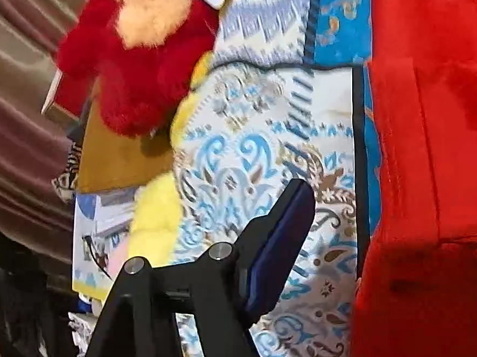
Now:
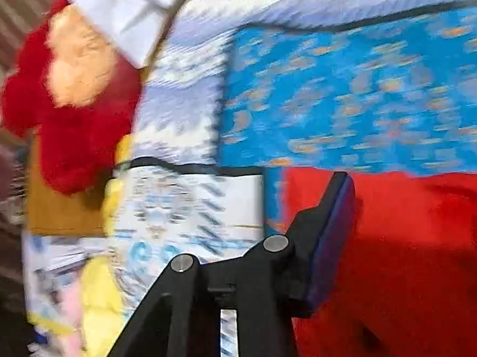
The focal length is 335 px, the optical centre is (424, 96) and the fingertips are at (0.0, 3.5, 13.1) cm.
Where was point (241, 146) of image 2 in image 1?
[334, 47]
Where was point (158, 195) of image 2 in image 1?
[243, 89]
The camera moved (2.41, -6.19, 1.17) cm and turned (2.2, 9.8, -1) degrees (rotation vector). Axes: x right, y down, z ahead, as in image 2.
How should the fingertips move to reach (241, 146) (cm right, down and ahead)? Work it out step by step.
Same point in image 1: (334, 47)
Lens distortion: too large to triangulate
Depth by eye ≈ 20.0 cm
Right of the camera ≈ -12.4 cm
Down from the camera ≈ 3.4 cm
From the fingertips = (right, down, depth) - fingertips = (-12.4, 3.4, 20.0) - (0.0, 3.5, 13.1) = (-12.4, -0.1, 6.9) cm
Between the fingers? no
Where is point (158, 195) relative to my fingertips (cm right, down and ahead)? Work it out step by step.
Same point in image 1: (243, 89)
Lens distortion: too large to triangulate
Depth by eye ≈ 15.3 cm
Right of the camera ≈ -16.7 cm
Down from the camera ≈ 6.3 cm
From the fingertips = (right, down, depth) - fingertips = (-16.7, 6.3, 15.3) - (0.0, 3.5, 13.1) = (-16.7, 2.8, 2.2) cm
Between the fingers? no
